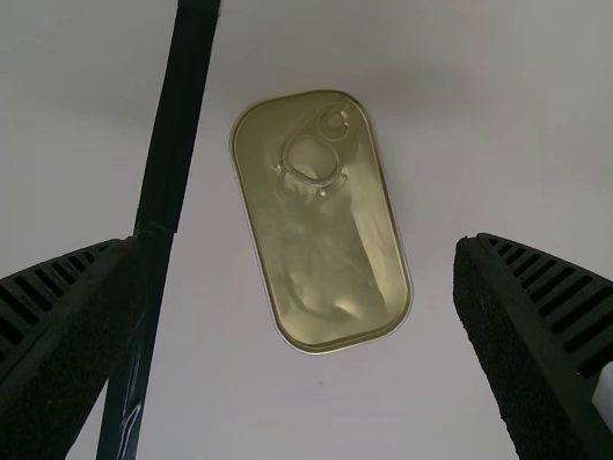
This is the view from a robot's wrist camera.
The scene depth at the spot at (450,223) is 22.7 cm.
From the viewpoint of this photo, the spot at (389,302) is 17.9 cm away.
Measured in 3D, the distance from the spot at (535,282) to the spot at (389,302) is 9.2 cm.
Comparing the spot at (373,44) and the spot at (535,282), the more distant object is the spot at (373,44).
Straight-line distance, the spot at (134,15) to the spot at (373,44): 11.3 cm.
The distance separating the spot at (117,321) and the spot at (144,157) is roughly 13.0 cm.
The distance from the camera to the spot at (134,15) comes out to 21.2 cm.
